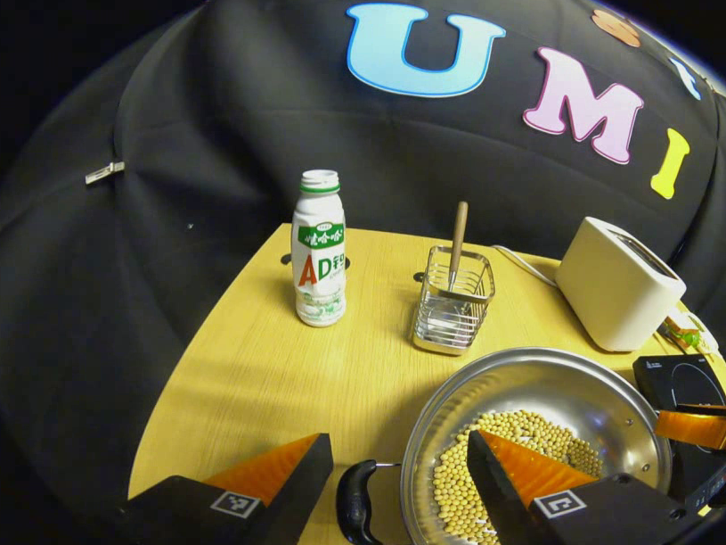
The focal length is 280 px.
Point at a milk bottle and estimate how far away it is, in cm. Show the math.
Location: (319, 250)
Opposite edges: (290, 248), (345, 248)
Apparent size = 345 − 290 = 55 px
Physical size ≈ 5.6 cm
Depth = focal length × physical size ÷ apparent size = 280 × 5.6 ÷ 55 = 28.5 cm
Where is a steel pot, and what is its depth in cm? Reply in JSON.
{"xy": [542, 382], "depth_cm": 26.4}
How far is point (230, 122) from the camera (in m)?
0.39
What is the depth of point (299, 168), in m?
0.50
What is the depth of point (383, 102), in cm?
42.9
